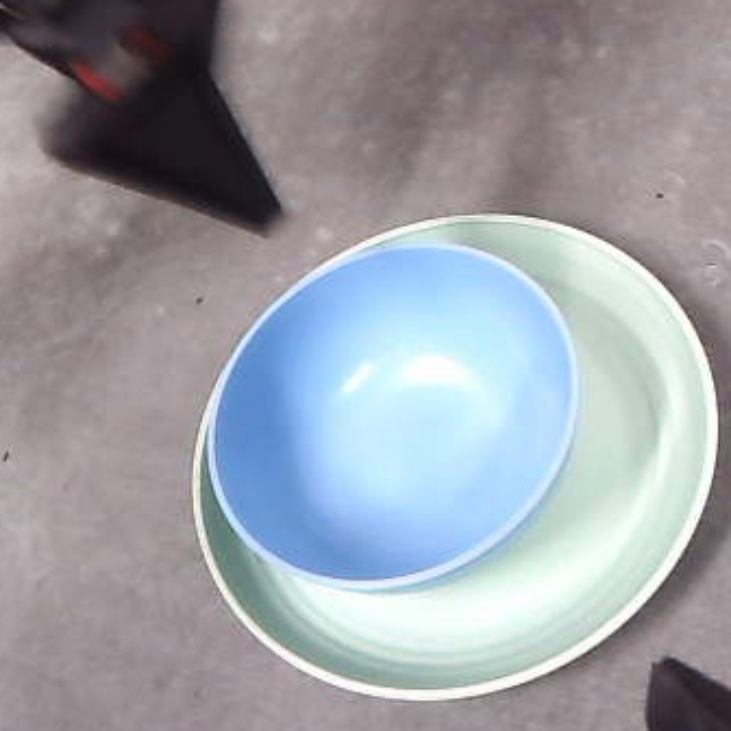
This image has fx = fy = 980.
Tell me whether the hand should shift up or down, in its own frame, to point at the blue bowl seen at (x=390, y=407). Down.
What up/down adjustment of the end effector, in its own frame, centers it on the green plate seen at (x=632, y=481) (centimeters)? 6.5 cm down.
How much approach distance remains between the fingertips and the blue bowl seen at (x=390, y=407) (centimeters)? 28.6 cm.
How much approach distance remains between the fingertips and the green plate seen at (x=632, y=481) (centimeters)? 22.5 cm.
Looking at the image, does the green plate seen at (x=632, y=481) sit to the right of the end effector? Yes.
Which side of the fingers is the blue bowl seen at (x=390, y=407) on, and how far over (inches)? 1.5 in to the right.
